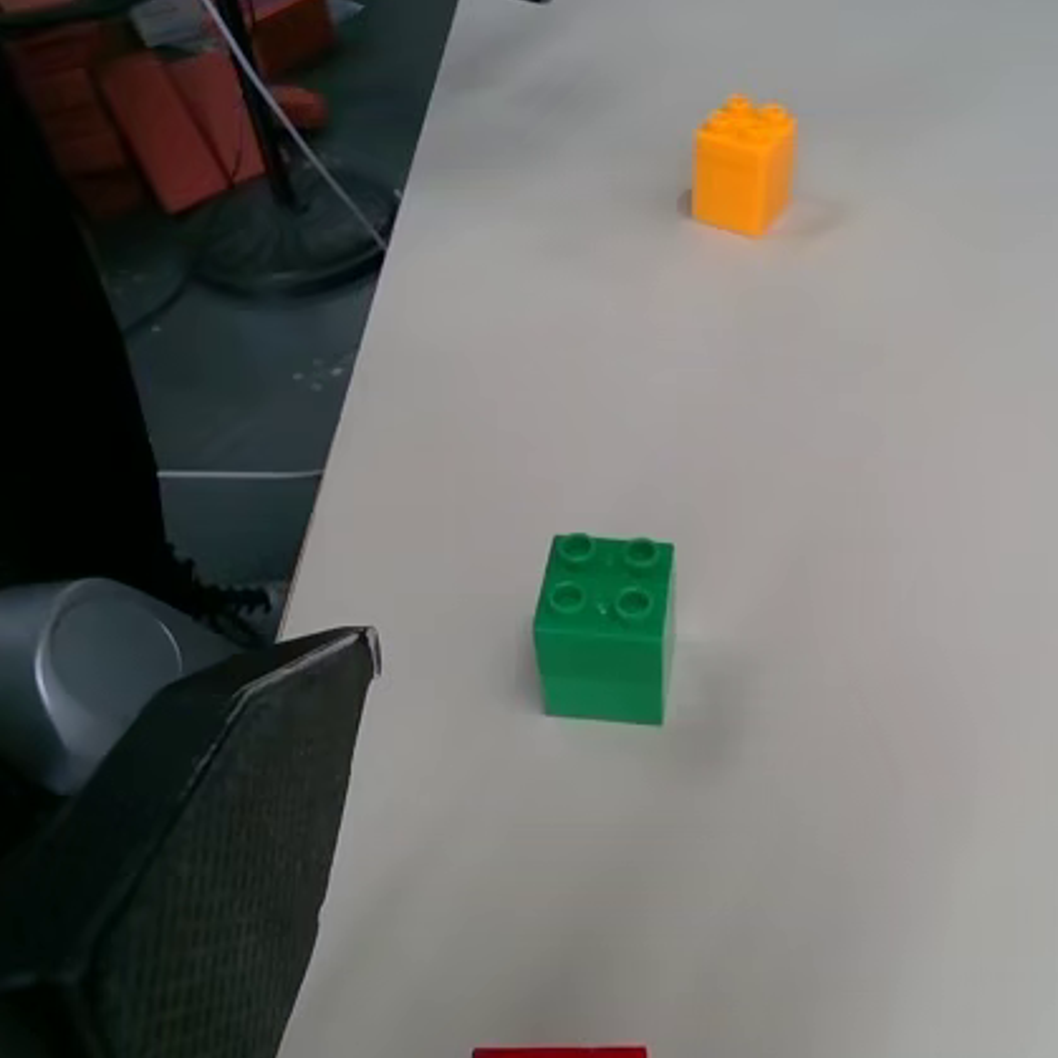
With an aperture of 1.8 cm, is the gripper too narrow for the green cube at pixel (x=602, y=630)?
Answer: yes
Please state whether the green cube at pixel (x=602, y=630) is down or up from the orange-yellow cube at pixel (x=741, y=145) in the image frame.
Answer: down
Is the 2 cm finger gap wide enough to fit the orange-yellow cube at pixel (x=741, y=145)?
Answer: no
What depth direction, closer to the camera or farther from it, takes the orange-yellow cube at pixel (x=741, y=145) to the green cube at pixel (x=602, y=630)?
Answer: closer
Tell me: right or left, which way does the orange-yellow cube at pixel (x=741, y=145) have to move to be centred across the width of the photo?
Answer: left
